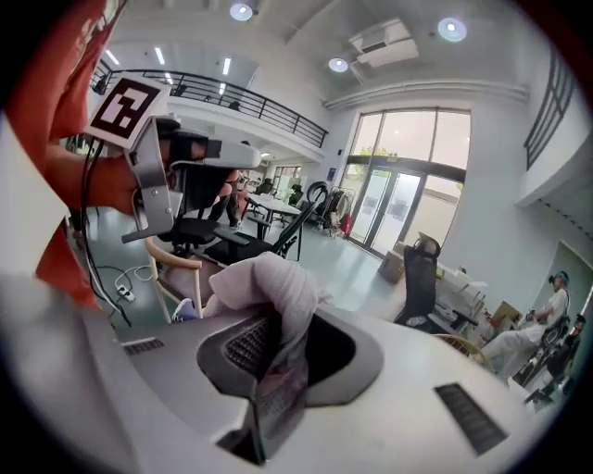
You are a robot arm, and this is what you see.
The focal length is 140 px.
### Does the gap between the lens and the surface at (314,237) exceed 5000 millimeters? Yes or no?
no

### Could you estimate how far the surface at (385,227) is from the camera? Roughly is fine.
The estimated depth of the surface at (385,227) from the camera is 340 centimeters.

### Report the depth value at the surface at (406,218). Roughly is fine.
The range from the camera to the surface at (406,218) is 294 centimeters.

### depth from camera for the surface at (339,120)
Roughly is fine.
Measured from the camera, the surface at (339,120) is 423 centimeters away.

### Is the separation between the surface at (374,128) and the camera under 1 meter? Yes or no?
no

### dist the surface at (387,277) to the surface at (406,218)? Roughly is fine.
The vector from the surface at (387,277) to the surface at (406,218) has a length of 156 centimeters.

